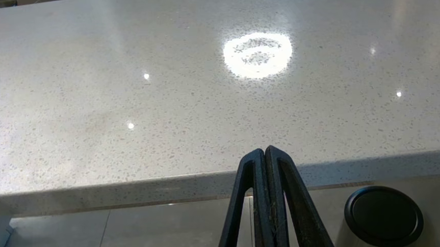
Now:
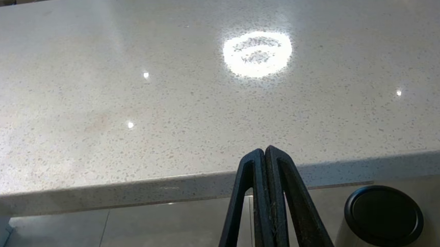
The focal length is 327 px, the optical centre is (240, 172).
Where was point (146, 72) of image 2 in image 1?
[146, 72]
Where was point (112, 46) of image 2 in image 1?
[113, 47]
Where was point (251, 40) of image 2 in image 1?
[251, 41]
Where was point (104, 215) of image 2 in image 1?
[105, 215]
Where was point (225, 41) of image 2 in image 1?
[225, 42]
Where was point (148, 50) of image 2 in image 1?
[148, 51]
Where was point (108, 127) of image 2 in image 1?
[109, 127]
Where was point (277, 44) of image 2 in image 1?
[277, 45]
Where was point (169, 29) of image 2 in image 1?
[169, 30]
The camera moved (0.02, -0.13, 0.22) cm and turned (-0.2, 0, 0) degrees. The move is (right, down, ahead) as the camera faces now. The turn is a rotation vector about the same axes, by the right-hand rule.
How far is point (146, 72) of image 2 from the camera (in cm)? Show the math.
In image 1: (146, 72)
Lens distortion: small
Corrected for the turn = (146, 72) rotated by (0.2, 0, 0) degrees = (146, 71)
Disparity in y = 71 - 72 = -1 px, too small to triangulate
Estimated depth ≈ 49.4 cm
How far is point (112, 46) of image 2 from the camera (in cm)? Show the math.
In image 1: (113, 47)
Lens distortion: small
Corrected for the turn = (113, 47) rotated by (0.2, 0, 0) degrees = (113, 46)
Disparity in x = 113 - 112 = 1 px, too small to triangulate
Estimated depth ≈ 56.7 cm
